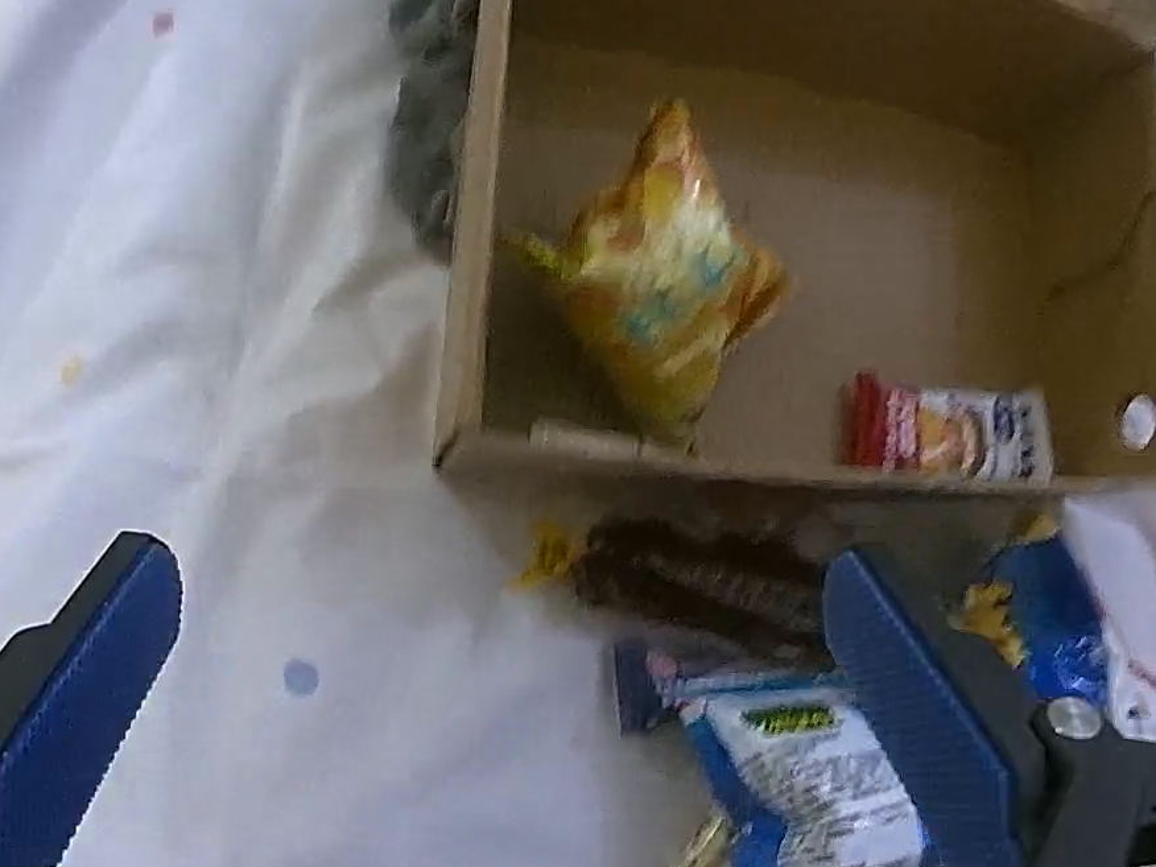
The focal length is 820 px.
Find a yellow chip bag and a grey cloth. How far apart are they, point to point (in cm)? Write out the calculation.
Yellow chip bag: pixel (655, 279), depth ~ 22.2 cm
Grey cloth: pixel (430, 94), depth ~ 32.2 cm
Gap across the image ~ 10.7 cm
Depth gap = 32.2 - 22.2 = 10.0 cm
Straight-line distance = sqrt(gap across the image**2 + depth gap**2) = sqrt(10.7**2 + 10.0**2) = 14.6 cm
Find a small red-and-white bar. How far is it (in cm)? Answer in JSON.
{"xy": [945, 426], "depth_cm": 27.8}
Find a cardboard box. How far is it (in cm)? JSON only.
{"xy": [483, 133], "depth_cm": 19.7}
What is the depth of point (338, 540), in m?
0.238
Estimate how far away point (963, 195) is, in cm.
32.8
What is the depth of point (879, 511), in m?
0.265
